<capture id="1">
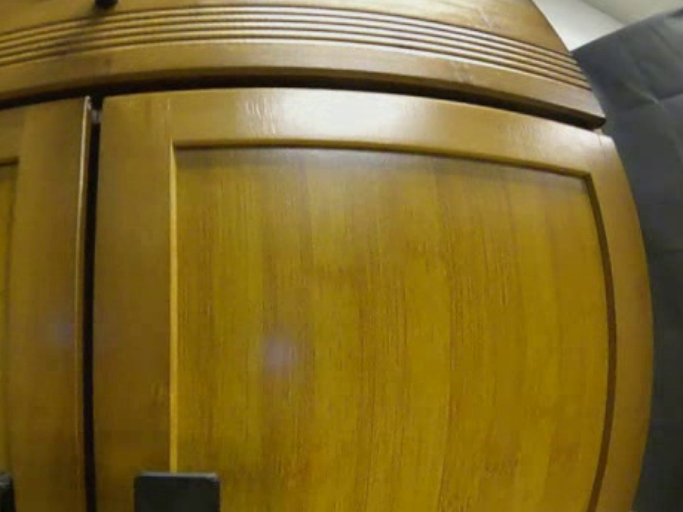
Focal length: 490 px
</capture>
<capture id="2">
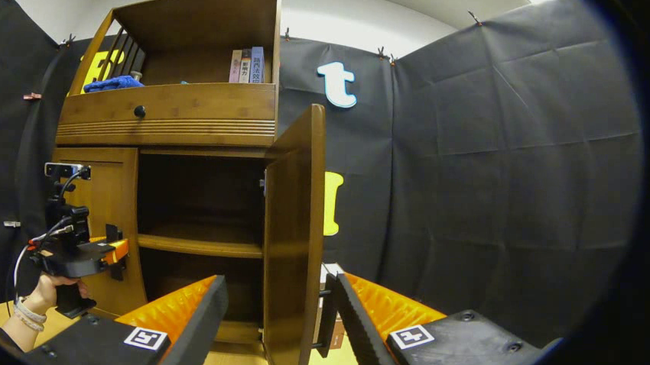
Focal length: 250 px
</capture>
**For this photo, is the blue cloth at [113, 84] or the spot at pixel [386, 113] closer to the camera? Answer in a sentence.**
Of the blue cloth at [113, 84] and the spot at pixel [386, 113], the lower depth value goes to the blue cloth at [113, 84].

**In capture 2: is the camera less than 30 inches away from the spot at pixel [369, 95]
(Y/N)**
N.

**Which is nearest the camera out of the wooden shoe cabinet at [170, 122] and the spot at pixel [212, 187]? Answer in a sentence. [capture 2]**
Of the wooden shoe cabinet at [170, 122] and the spot at pixel [212, 187], the lower depth value goes to the wooden shoe cabinet at [170, 122].

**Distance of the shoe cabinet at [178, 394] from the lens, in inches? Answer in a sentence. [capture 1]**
The distance between the lens and the shoe cabinet at [178, 394] is 6.4 inches.

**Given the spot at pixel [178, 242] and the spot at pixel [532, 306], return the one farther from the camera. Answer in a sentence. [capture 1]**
Of the spot at pixel [178, 242] and the spot at pixel [532, 306], the one sitting further away is the spot at pixel [532, 306].

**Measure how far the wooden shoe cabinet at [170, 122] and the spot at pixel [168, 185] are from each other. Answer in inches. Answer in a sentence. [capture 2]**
The spot at pixel [168, 185] lies at a distance from the wooden shoe cabinet at [170, 122] of about 15.5 inches.

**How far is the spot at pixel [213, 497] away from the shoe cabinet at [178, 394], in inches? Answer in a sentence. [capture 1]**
A straight line from the spot at pixel [213, 497] to the shoe cabinet at [178, 394] would be 1.9 inches long.

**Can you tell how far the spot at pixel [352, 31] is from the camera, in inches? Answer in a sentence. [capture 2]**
The camera is separated from the spot at pixel [352, 31] by 52.9 inches.

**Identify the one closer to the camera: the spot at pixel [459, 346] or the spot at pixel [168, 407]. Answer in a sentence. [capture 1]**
Of the spot at pixel [459, 346] and the spot at pixel [168, 407], the camera is closer to the spot at pixel [168, 407].

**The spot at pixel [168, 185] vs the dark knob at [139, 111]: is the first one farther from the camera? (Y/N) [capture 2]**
Y.

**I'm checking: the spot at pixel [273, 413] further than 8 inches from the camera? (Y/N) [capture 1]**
N.

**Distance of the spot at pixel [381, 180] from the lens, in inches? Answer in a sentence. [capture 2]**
The picture puts the spot at pixel [381, 180] at a depth of 45.6 inches.

